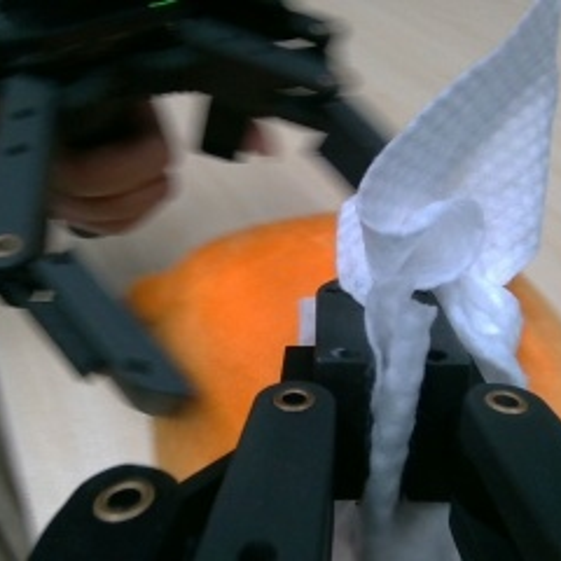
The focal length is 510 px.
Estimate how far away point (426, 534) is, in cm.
7.9
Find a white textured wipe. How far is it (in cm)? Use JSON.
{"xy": [456, 223], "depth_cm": 9.5}
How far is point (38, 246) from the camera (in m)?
0.106
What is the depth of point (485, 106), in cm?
8.9
